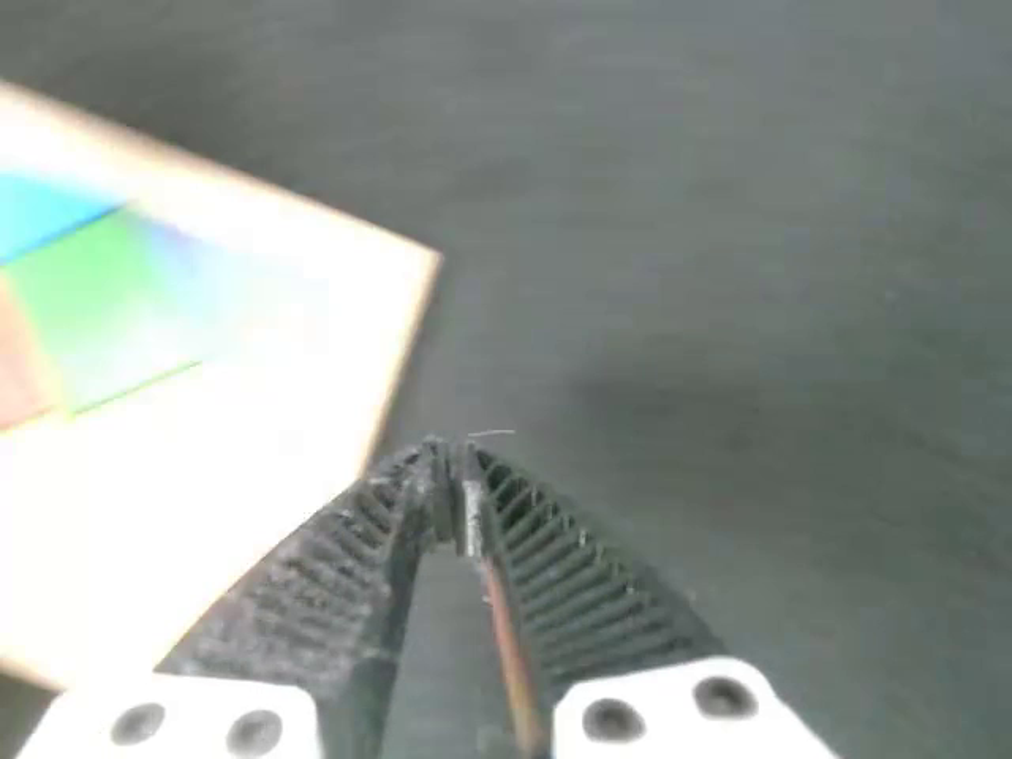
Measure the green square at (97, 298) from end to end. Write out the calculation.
Real span ≈ 3.5 cm
Endpoints: (68, 236), (138, 387)
Span in pixels = √((138 − 68)² + (387 − 236)²) = 166 px
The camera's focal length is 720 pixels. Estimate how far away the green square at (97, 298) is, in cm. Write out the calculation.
Distance = focal length × real span / span in pixels = 720 × 3.5 / 166 = 15.2 cm
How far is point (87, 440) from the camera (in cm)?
16.0
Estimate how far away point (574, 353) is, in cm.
15.8
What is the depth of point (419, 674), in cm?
16.7
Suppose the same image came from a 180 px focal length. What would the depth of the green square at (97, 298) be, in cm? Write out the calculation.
Distance = focal length × real span / span in pixels = 180 × 3.5 / 166 = 3.8 cm
